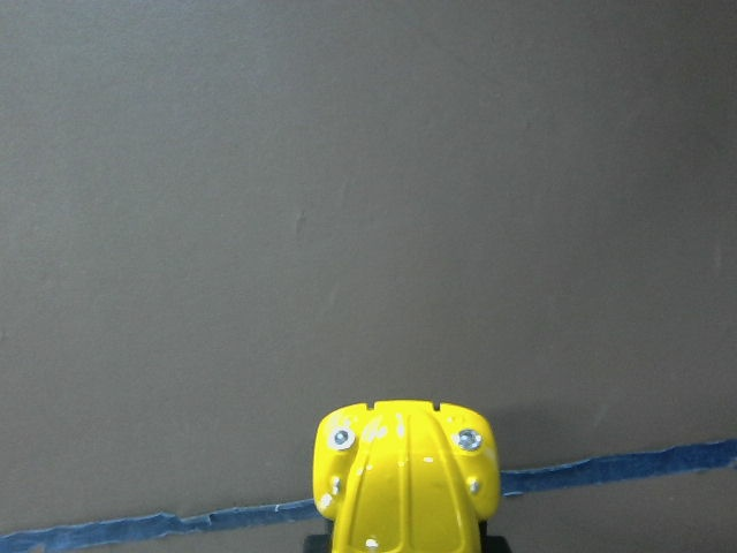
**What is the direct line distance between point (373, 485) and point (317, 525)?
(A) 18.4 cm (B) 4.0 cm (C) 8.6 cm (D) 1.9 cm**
(C) 8.6 cm

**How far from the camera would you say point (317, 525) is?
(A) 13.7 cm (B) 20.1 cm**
(B) 20.1 cm

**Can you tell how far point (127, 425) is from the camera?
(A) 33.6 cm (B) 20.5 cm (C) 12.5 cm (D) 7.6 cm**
(B) 20.5 cm

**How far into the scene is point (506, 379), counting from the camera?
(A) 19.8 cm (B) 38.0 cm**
(A) 19.8 cm

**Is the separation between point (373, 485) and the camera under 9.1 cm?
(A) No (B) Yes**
(A) No

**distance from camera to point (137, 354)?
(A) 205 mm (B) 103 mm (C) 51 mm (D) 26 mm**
(A) 205 mm

